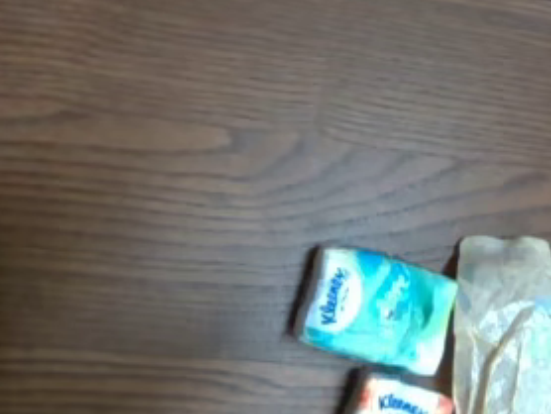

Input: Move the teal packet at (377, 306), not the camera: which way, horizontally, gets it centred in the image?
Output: left
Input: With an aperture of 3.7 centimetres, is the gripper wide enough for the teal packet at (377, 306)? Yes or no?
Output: no
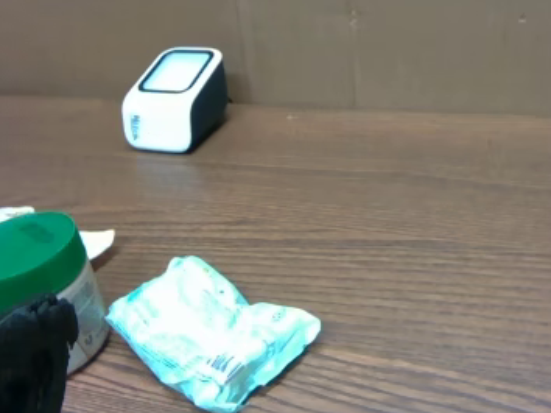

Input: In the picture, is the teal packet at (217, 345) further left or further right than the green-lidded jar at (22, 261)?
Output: right
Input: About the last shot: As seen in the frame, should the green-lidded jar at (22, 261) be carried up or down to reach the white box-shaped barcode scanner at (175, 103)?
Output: up
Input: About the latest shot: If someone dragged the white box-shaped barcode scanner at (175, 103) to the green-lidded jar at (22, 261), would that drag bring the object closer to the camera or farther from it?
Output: closer
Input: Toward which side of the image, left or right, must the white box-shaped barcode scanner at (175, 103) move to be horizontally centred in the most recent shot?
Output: right
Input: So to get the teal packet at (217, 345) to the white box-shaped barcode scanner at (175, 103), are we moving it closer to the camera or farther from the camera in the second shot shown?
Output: farther
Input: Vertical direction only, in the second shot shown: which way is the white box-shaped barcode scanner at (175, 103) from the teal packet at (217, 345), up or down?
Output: up
